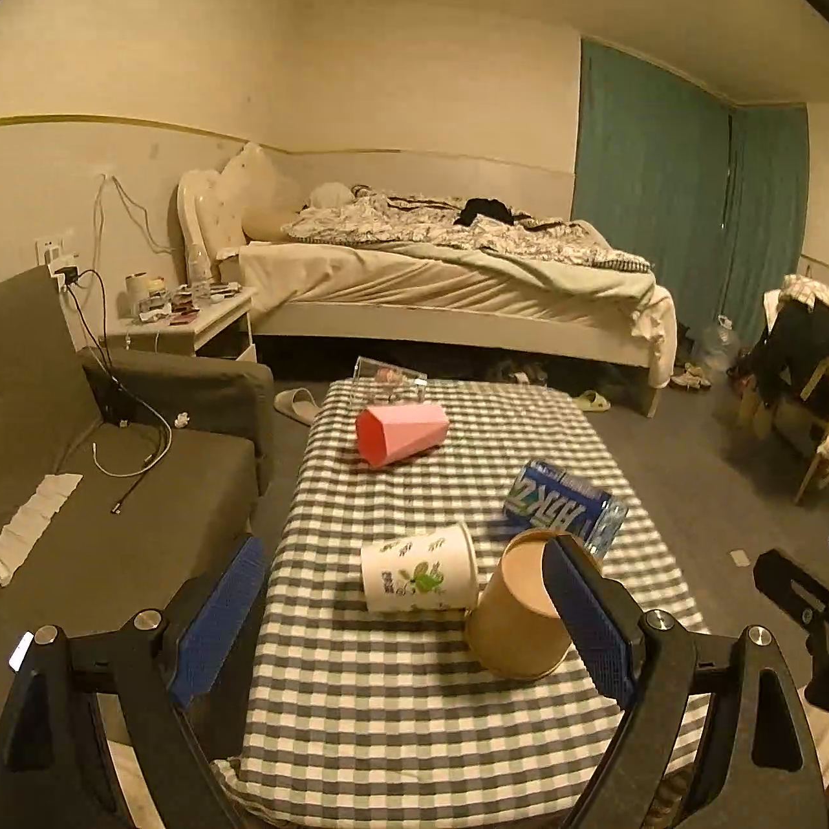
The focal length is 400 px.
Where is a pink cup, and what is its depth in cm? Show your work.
Position in the image: (401, 434)
Edges: (356, 437), (446, 432)
Apparent size = sqrt((446 - 356)^2 + (437 - 432)^2) = 90 px
Actual size: about 10.6 cm
Distance = focal length * actual size / apparent size = 400 * 10.6 / 90 = 47.1 cm
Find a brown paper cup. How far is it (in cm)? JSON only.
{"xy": [517, 619], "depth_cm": 22.3}
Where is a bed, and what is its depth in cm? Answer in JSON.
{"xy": [449, 279], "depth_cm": 141.3}
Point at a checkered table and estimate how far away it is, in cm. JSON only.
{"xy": [417, 712], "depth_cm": 22.6}
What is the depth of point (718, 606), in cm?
78.1
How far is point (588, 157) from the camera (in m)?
2.255
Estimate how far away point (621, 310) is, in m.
1.405
